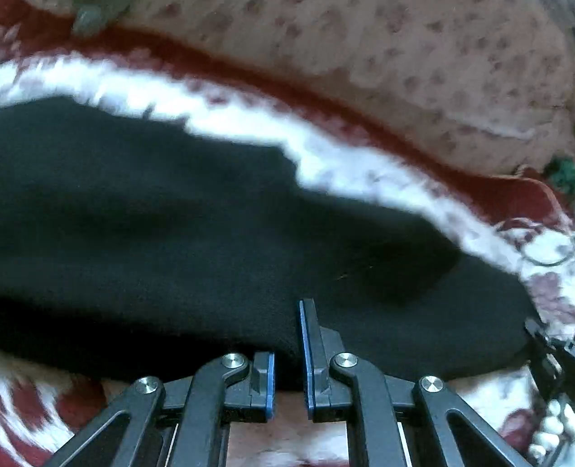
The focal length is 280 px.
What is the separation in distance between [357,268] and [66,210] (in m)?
0.160

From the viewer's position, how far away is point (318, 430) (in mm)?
125

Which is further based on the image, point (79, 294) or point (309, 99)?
point (309, 99)

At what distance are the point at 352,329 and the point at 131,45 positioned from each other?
15.61 inches

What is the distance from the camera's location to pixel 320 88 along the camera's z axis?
357mm

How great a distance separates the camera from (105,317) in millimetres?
88

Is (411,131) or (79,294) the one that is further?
(411,131)

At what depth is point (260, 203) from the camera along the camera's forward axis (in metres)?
0.156

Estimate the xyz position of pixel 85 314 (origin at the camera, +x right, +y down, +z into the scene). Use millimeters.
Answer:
(-79, 31, 84)

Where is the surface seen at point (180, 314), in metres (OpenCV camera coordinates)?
(-0.041, 0.031, 0.098)

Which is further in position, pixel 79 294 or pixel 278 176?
pixel 278 176

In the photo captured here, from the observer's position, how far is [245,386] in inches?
2.82

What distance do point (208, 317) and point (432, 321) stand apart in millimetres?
152

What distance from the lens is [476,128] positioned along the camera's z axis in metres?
0.402

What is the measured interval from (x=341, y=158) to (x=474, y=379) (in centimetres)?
24.9

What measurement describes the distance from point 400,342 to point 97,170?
195 millimetres

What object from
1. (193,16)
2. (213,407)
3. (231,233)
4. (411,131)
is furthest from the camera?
(411,131)

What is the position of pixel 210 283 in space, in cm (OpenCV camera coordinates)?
(-3.3, 2.1, 11.4)

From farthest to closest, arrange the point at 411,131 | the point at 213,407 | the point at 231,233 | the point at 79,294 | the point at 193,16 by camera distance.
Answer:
the point at 411,131, the point at 193,16, the point at 231,233, the point at 79,294, the point at 213,407

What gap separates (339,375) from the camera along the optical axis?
0.073m

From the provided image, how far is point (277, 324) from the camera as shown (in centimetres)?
10.9

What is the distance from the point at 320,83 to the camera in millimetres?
353

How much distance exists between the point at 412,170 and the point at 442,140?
15.9 centimetres
